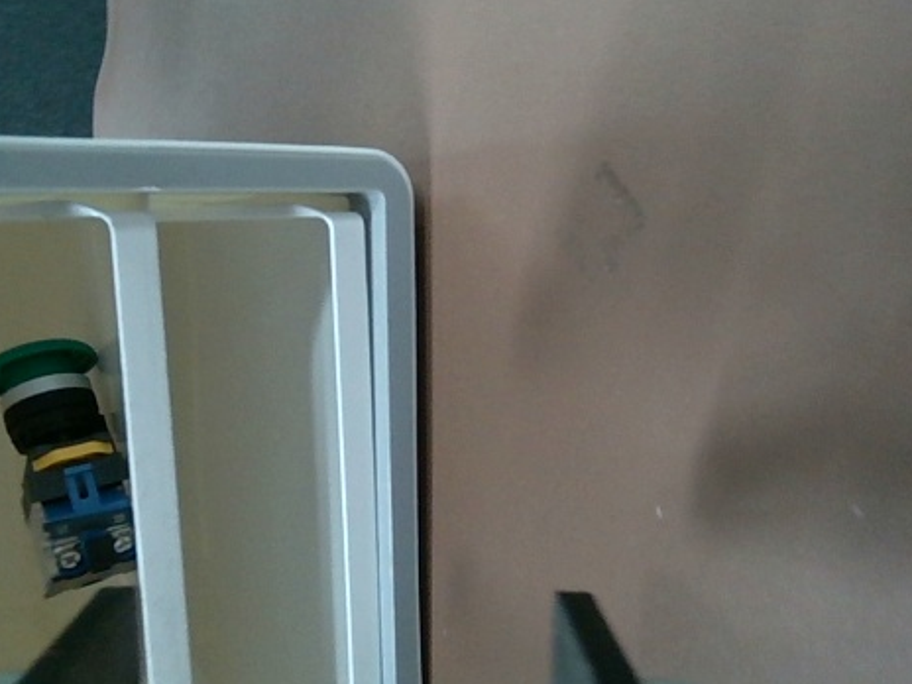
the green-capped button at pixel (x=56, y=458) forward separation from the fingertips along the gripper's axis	75 mm
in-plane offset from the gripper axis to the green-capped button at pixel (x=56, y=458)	95 mm to the left / 22 mm up
